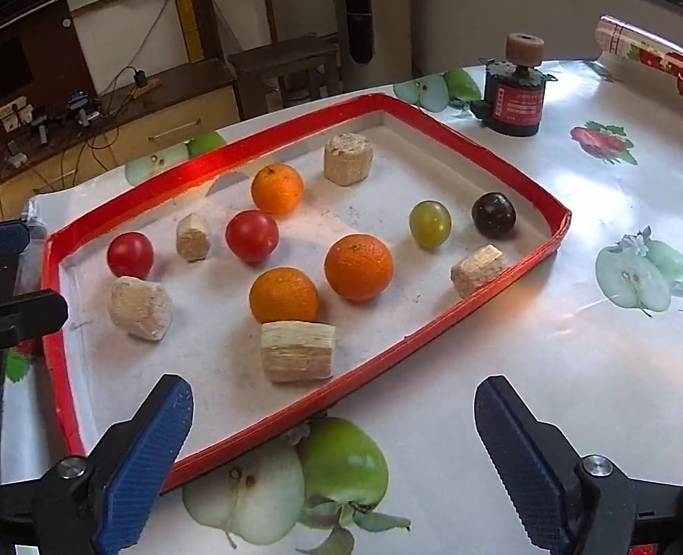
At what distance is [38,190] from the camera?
140.4 centimetres

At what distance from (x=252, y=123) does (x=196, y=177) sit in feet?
0.259

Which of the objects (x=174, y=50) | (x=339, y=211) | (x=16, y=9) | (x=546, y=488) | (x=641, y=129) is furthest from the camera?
(x=174, y=50)

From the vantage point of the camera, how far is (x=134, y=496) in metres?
0.072

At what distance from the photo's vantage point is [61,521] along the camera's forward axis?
0.177 ft

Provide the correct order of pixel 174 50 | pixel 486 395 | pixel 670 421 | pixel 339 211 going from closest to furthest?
pixel 486 395, pixel 670 421, pixel 339 211, pixel 174 50

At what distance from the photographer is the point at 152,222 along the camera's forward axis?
291 mm

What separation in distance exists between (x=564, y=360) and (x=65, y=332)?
0.294 m

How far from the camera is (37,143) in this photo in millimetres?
1415

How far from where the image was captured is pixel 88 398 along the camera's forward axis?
0.648ft

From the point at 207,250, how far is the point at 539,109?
303 millimetres

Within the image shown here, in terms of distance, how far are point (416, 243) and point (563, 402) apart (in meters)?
0.128

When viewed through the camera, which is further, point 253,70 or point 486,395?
point 253,70

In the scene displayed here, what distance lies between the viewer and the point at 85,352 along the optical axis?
217 millimetres

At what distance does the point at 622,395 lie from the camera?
0.177 meters

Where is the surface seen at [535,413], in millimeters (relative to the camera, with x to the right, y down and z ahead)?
(93, 65, 180)

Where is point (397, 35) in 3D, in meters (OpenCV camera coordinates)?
(0.270, -1.134, 1.745)

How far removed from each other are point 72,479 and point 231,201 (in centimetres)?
25.4

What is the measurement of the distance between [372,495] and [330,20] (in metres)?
2.217

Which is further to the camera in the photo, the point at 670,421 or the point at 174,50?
the point at 174,50

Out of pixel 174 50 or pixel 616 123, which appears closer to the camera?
pixel 616 123

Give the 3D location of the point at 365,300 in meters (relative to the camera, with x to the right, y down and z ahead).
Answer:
(0.013, 0.013, 0.231)

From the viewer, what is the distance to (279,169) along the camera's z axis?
0.271m
